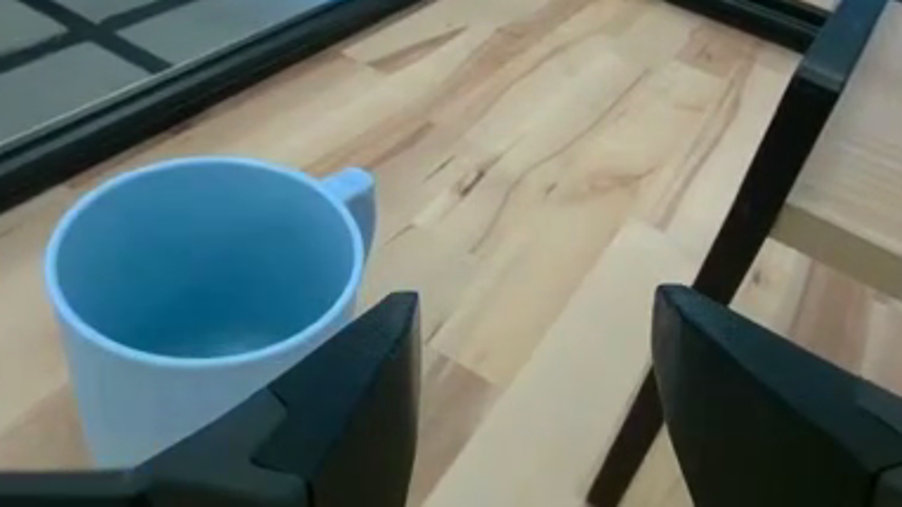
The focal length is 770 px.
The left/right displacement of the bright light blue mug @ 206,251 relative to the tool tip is 10.0 cm to the left.
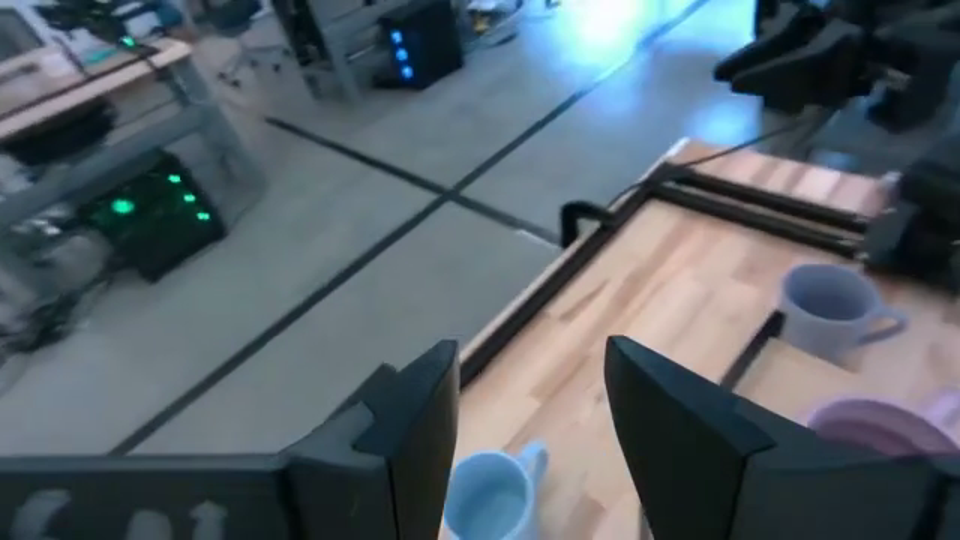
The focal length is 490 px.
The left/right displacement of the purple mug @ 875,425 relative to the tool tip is 21.5 cm to the right.
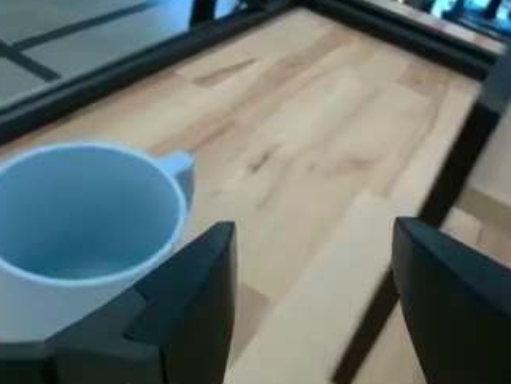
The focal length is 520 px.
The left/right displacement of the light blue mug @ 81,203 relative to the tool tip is 10.5 cm to the left.
